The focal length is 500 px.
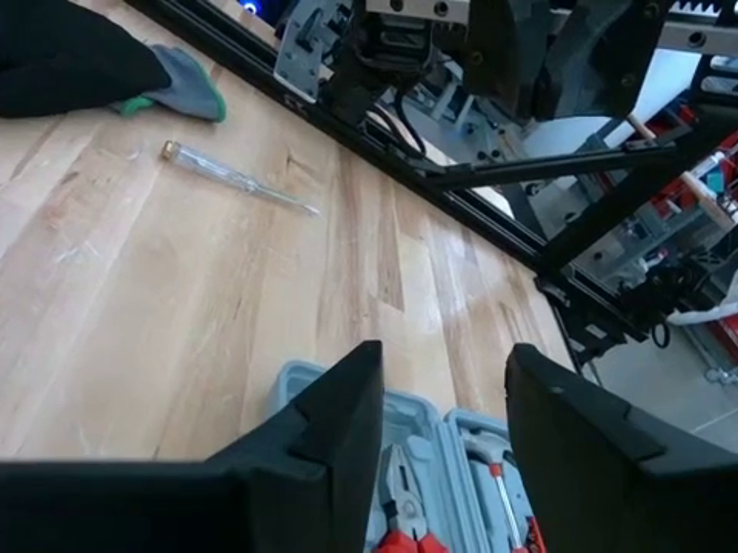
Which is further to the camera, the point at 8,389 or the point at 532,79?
the point at 8,389

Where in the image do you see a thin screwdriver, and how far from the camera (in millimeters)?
(239, 175), 402 millimeters

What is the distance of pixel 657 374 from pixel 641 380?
183 millimetres

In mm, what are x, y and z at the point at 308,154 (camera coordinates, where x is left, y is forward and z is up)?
(60, 506, 122)

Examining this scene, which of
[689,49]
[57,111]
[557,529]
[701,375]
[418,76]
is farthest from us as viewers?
[701,375]

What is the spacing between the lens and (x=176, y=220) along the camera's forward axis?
1.105 feet

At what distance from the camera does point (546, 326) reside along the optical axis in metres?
0.621

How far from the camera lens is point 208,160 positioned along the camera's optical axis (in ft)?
1.271

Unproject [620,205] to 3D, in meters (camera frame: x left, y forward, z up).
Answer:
(-0.336, 0.641, 0.095)

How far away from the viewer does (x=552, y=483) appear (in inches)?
3.04

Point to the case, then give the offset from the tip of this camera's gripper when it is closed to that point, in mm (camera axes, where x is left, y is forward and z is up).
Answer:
(417, 460), offset (-13, 197, -94)

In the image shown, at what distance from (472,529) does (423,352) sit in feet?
0.509

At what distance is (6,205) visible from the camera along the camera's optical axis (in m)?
0.268

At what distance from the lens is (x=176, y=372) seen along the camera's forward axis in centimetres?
26.7

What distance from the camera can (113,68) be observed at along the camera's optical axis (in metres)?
0.351

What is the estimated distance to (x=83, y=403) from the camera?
0.229m

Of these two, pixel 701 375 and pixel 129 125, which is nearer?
pixel 129 125

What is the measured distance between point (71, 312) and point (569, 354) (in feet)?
1.805

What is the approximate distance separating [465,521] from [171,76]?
0.392 meters
